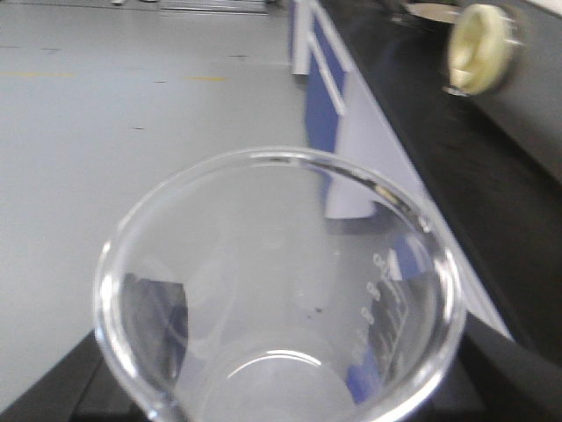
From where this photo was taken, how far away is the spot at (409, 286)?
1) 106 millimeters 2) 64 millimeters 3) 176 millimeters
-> 1
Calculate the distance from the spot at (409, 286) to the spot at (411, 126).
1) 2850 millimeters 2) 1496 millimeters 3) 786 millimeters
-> 3
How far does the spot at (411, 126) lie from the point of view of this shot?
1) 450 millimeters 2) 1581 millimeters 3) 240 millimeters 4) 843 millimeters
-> 4
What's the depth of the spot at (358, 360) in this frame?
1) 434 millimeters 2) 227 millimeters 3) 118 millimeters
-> 3
